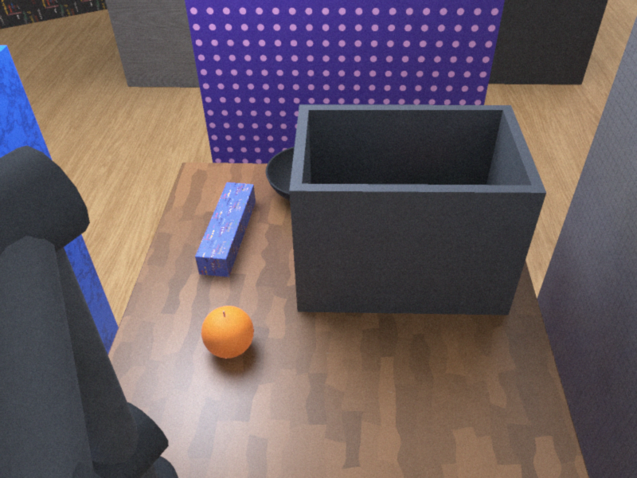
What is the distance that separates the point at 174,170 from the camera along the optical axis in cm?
223.7

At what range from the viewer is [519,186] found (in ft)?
2.257

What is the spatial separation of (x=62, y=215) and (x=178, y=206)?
26.61 inches

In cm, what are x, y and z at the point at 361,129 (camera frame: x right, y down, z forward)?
(6.2, -15.9, 84.5)

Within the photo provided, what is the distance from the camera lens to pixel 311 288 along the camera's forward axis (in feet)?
2.641

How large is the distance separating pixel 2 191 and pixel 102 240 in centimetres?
170.9

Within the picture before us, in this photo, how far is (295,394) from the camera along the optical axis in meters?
0.739

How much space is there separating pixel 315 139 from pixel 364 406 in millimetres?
384

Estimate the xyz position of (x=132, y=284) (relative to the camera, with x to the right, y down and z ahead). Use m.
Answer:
(-0.574, 0.141, 1.801)

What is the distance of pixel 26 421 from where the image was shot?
0.985 feet

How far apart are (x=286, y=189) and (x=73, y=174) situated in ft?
4.877

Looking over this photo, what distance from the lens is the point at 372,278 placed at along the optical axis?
0.787 meters

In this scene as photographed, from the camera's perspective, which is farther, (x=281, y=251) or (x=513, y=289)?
(x=281, y=251)

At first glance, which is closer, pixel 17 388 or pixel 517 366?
pixel 17 388

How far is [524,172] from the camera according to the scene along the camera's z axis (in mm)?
718

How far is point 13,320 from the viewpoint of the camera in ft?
1.034

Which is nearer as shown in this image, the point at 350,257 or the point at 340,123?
the point at 350,257
